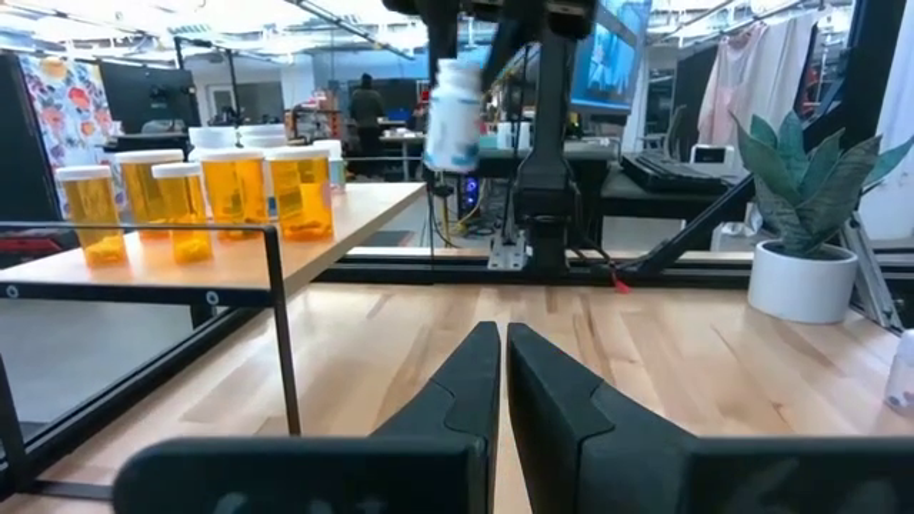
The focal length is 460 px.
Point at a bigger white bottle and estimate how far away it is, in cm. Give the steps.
Pixel: (452, 137)
Edge pixels: (449, 170), (459, 62)
Size in pixels = sqrt((459 - 449)^2 + (170 - 62)^2) = 108 px
Actual size ≈ 8.3 cm
Depth = focal length * actual size / size in pixels = 460 * 8.3 / 108 = 35.4 cm
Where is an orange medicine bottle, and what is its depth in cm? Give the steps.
Pixel: (300, 163)
Edge pixels: (275, 195), (331, 192)
Size in pixels = sqrt((331 - 275)^2 + (195 - 192)^2) = 56 px
Actual size ≈ 4.1 cm
Depth = focal length * actual size / size in pixels = 460 * 4.1 / 56 = 33.7 cm
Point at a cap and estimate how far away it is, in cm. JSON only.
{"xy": [67, 173], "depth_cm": 28.6}
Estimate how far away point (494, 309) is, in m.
0.578
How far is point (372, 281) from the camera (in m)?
0.681
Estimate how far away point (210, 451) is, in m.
0.035
